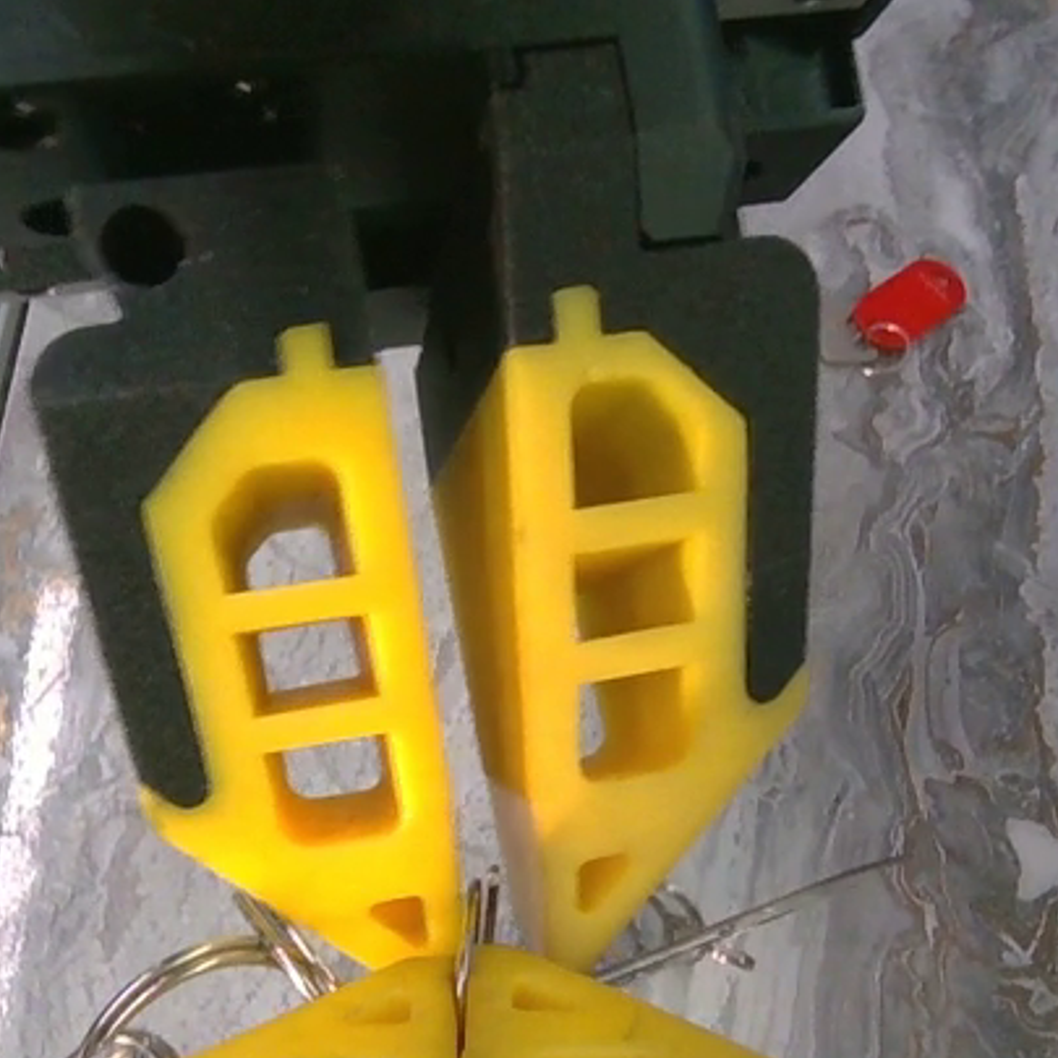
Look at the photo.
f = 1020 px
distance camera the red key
33.3 cm
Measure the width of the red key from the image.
2.3 cm
